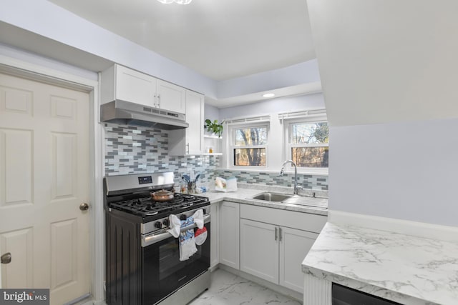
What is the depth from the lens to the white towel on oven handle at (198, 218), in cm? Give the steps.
Edge pixels: (198, 209), (200, 228)
True size across the line of sight ~ 17.8 cm
Size in pixels = sqrt((200 - 198)**2 + (228 - 209)**2) = 19 px
Focal length ~ 210 px
Depth = focal length * true size / size in pixels = 210 * 17.8 / 19 = 196.7 cm
